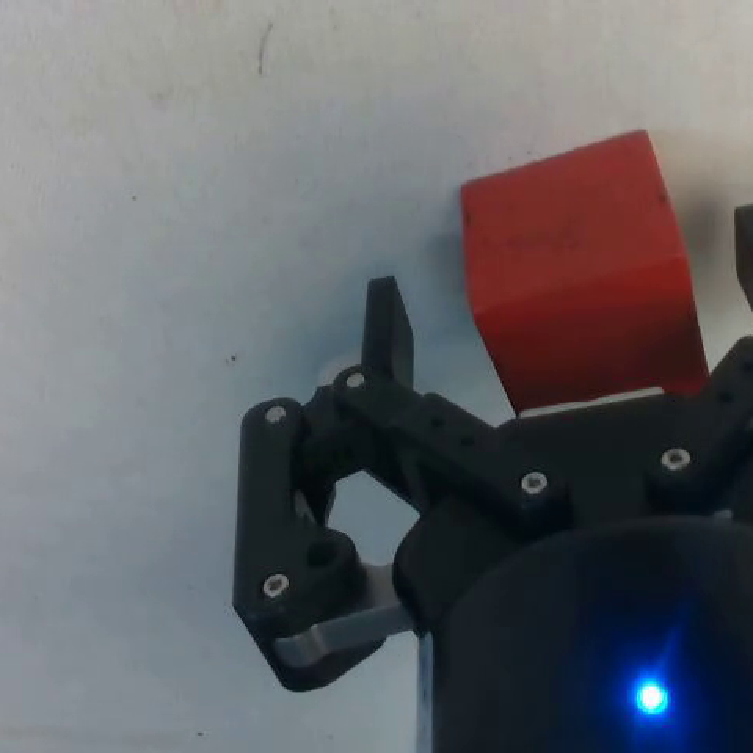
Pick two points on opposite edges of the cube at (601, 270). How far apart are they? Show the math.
True size: about 4.9 cm
Edge pixels: (467, 292), (687, 257)
Size in the image = sqrt((687 - 467)^2 + (292 - 257)^2) = 223 px
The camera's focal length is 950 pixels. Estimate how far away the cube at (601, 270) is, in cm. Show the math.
Distance from the camera = focal length * true size / size in the image = 950 * 4.9 / 223 = 20.9 cm
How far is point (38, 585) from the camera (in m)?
0.385
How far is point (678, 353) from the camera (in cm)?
22.5
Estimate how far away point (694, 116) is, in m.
0.237
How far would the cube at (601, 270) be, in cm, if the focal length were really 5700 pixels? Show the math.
Distance from the camera = focal length * true size / size in the image = 5700 * 4.9 / 223 = 125.2 cm
